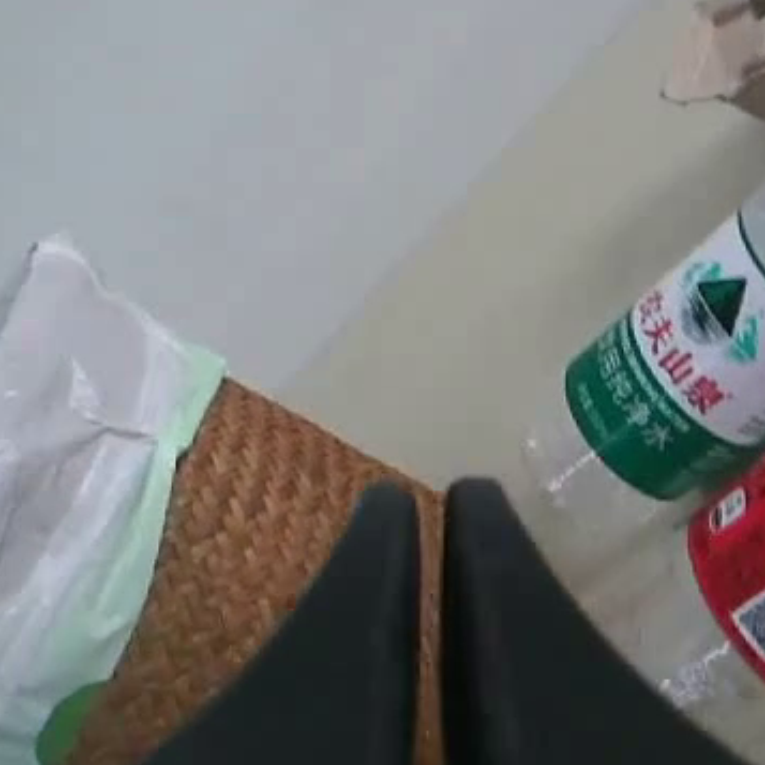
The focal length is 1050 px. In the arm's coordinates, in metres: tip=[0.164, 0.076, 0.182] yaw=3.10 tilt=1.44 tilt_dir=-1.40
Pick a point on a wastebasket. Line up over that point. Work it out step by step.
Wastebasket: pixel (251, 556)
Spot straight below the gripper: right of the picture
Offset right in the picture ≈ -0.217 m
Offset up in the picture ≈ 0.187 m
Picture right, in the arm's axes = (cos(yaw), sin(yaw)) = (cos(3.10), sin(3.10)) = (-0.999, 0.042)
Picture up, in the arm's axes = (-sin(yaw), cos(yaw)) = (-0.042, -0.999)
Move = offset right × picture right + offset up × picture up = -0.217 × (-0.999, 0.042) + 0.187 × (-0.042, -0.999) = (0.209, -0.196) m
Target = tip + move = (0.164, 0.076) + (0.209, -0.196) = (0.373, -0.120) m
Length of the move = √(0.209² + (-0.196)²) = 0.287 m
Lined up before the move (within 0.02 m)? 0.287 ≥ 0.02, so no
